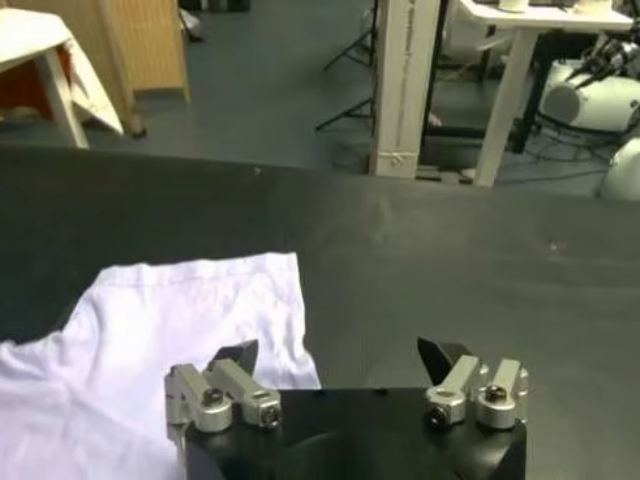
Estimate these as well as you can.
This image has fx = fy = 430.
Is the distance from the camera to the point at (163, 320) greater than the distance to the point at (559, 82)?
No.

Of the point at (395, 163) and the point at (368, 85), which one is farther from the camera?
The point at (368, 85) is the farther one.

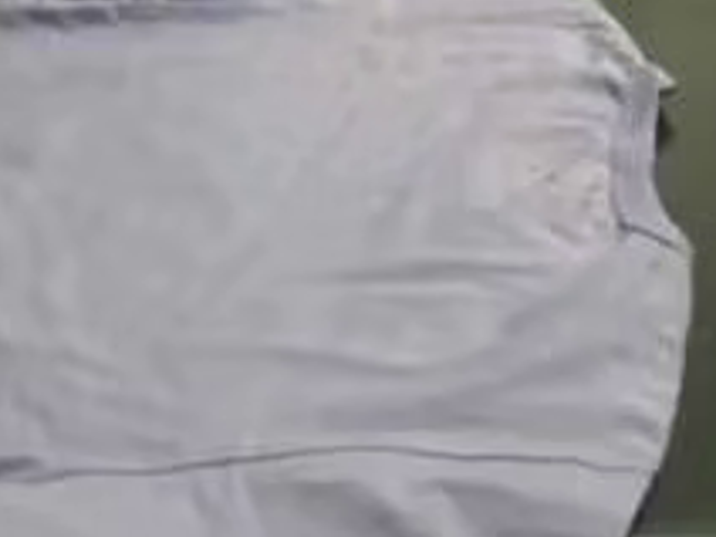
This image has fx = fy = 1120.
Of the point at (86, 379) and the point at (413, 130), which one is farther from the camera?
The point at (413, 130) is the farther one.

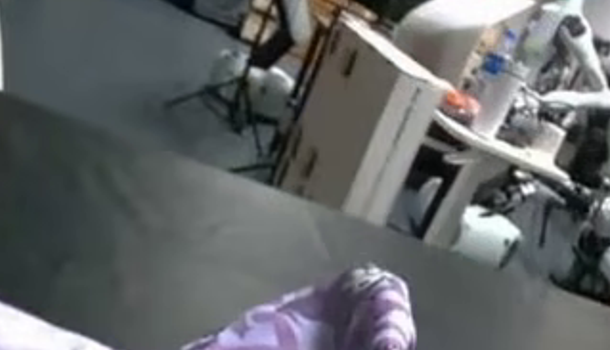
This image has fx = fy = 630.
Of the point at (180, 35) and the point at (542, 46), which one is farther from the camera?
The point at (180, 35) is the farther one.

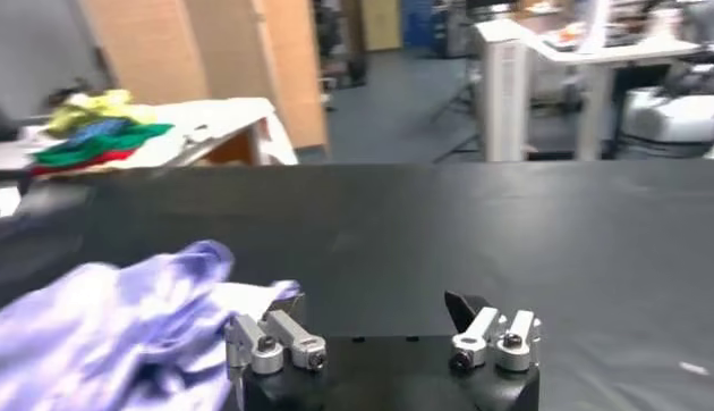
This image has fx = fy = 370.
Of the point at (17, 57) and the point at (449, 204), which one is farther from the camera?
The point at (17, 57) is the farther one.

